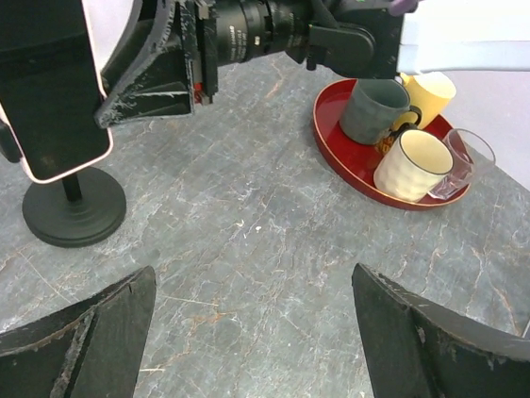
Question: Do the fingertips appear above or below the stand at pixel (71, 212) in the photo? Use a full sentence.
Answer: In the photo, the fingertips are below the stand at pixel (71, 212).

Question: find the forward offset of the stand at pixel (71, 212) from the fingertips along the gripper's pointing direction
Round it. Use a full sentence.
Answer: In the gripper's forward direction, the gap from the tips to the stand at pixel (71, 212) measures 8 inches.

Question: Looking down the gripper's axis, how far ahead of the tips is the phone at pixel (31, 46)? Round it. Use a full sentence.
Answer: Moving straight along its axis, the tool tip reaches the level of the phone at pixel (31, 46) after 6 inches.

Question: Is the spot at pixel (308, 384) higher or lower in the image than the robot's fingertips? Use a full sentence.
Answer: In the image, the spot at pixel (308, 384) appears lower than the robot's fingertips.

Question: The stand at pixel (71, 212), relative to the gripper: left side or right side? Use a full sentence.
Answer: To line up with the stand at pixel (71, 212), the gripper must shift left.

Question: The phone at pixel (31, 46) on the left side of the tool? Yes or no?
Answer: yes

